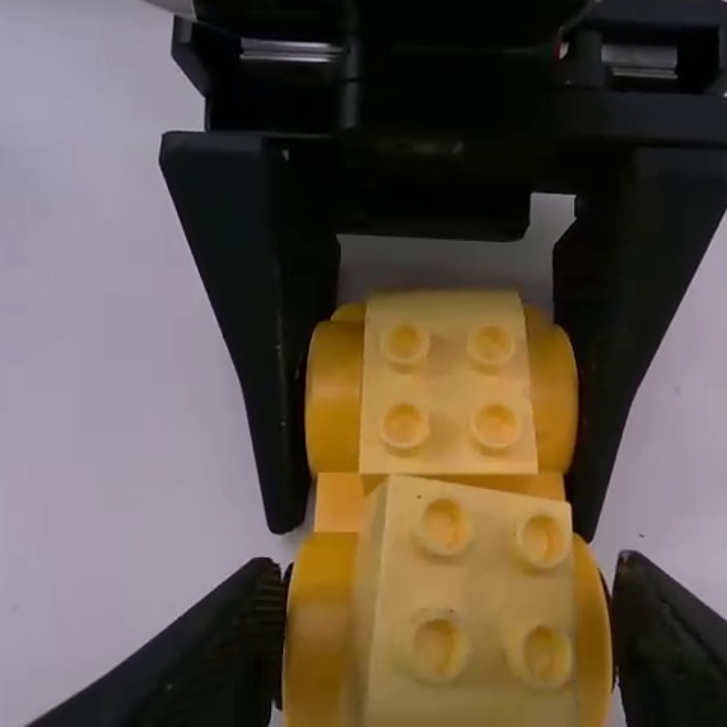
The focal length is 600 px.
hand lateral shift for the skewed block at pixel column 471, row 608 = Right 0.004 meters.
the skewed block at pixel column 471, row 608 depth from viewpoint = 0.089 meters.
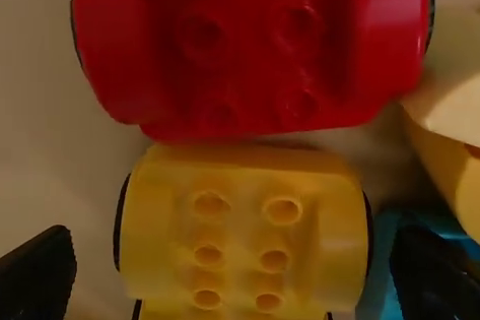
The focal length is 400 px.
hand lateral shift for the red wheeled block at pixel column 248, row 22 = Right 0.002 meters.
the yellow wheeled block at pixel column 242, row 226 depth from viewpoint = 0.089 meters.
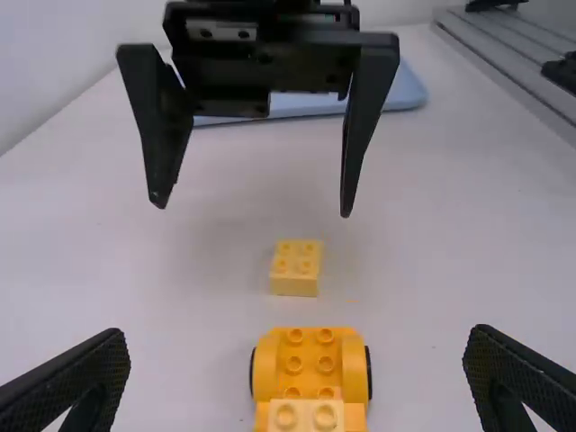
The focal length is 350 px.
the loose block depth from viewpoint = 0.233 meters.
